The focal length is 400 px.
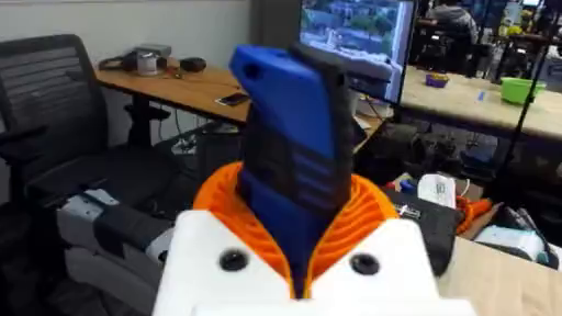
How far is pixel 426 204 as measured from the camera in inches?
33.61

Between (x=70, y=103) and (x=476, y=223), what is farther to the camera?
(x=70, y=103)

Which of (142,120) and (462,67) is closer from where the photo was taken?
(142,120)

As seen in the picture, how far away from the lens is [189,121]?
2719 millimetres

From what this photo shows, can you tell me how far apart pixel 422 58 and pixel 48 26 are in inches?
87.40

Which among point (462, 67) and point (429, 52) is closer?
point (429, 52)

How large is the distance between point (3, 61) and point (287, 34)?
6.449 feet

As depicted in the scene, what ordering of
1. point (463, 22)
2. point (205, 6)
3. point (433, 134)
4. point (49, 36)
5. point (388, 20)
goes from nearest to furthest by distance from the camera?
point (388, 20), point (49, 36), point (205, 6), point (433, 134), point (463, 22)

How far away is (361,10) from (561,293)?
41.42 inches

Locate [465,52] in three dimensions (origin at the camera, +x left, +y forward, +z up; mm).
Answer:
(-1886, 4040, 1083)

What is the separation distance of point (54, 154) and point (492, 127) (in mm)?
1988

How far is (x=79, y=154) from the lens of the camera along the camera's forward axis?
171.4cm

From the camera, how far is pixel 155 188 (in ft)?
5.03

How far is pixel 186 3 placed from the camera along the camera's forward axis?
7.887ft

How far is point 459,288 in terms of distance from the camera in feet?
2.43

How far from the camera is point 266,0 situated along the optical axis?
9.870ft

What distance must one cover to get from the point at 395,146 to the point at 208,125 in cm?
128.0

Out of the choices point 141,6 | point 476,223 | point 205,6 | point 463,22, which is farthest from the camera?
point 463,22

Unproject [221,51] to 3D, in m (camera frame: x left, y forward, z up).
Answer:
(0.419, 2.797, 0.751)

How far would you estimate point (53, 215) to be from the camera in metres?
0.49

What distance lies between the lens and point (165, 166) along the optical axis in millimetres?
1678

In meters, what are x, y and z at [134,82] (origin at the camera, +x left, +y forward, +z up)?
(0.647, 1.773, 0.333)

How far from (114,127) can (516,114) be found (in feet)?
7.07
